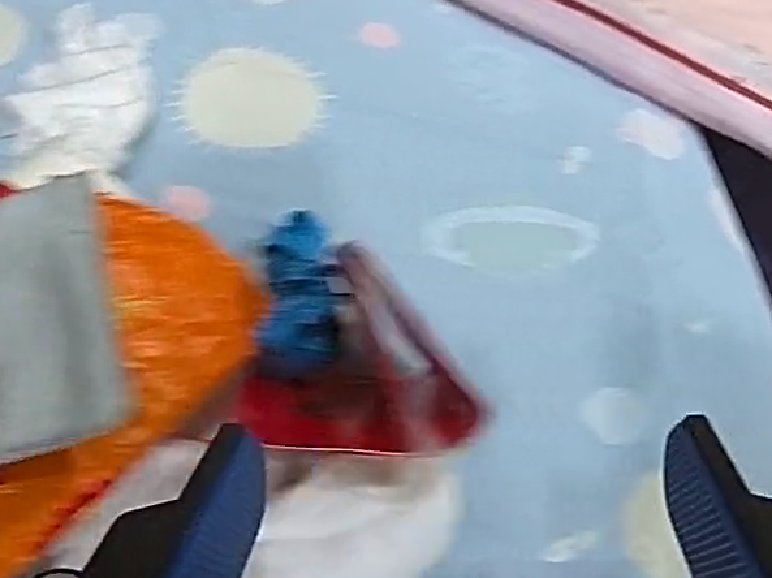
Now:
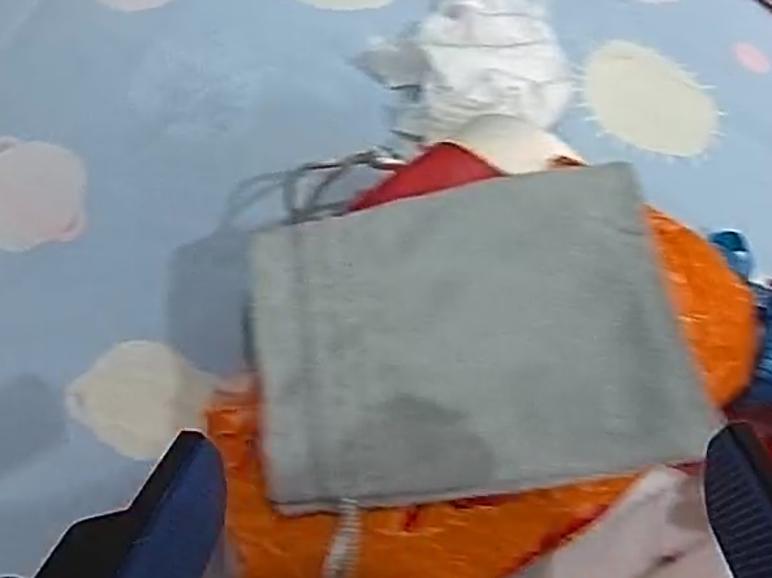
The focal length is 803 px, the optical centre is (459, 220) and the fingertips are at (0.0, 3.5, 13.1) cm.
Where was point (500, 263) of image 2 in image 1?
out of view
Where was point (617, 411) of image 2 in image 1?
[58, 390]
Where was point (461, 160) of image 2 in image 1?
out of view
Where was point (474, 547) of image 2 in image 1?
[1, 522]
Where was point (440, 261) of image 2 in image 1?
out of view
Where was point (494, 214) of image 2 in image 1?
out of view
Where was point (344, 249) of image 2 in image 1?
out of view
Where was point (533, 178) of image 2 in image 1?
[14, 201]
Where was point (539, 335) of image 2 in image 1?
[5, 334]
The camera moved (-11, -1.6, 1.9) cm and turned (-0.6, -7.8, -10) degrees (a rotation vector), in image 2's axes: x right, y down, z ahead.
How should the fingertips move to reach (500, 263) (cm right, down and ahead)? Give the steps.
In image 1: out of view, so can't triangulate
Depth: about 18.0 cm
Right of the camera = (x - centre x) * depth / focal length = (500 - 459) * 18.0 / 803 = 0.9 cm
Down from the camera = (y - centre y) * depth / focal length = (263 - 220) * 18.0 / 803 = 1.0 cm
From the fingertips = (right, down, depth) - fingertips = (0.9, 1.0, 18.0) - (0.0, 3.5, 13.1) = (0.9, -2.5, 4.9) cm
Between the fingers? no
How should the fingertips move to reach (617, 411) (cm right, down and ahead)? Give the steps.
In image 1: (58, 390)
Lens distortion: too large to triangulate
Depth: about 16.2 cm
Right of the camera: about 3.3 cm
Down from the camera: about 4.0 cm
From the fingertips = (right, down, depth) - fingertips = (3.3, 4.0, 16.2) - (0.0, 3.5, 13.1) = (3.3, 0.5, 3.1) cm
Between the fingers? no
